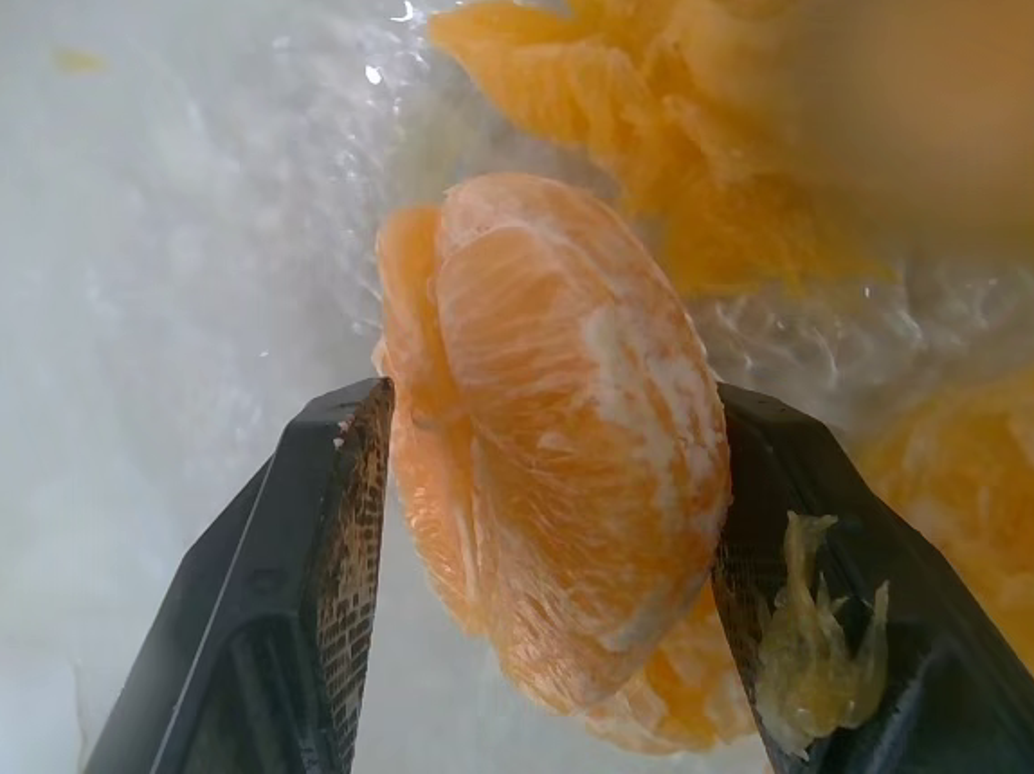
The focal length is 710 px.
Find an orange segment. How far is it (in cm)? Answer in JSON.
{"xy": [561, 463], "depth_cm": 7.6}
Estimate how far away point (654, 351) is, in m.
0.07
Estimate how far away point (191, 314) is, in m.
0.16
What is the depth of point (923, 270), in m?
0.09
